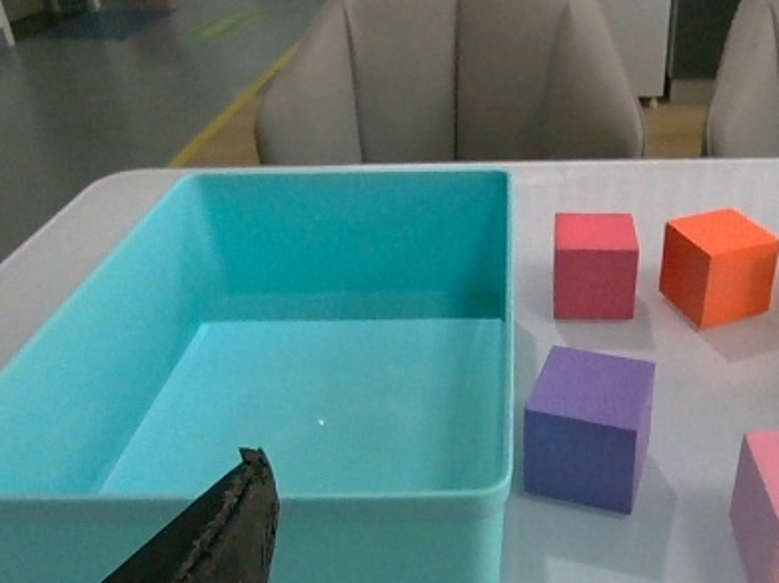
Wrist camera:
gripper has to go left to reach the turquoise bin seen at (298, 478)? yes
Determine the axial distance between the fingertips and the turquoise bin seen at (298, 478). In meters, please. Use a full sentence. Looking down the gripper's axis, the fingertips are behind the turquoise bin seen at (298, 478) by 0.255 meters.
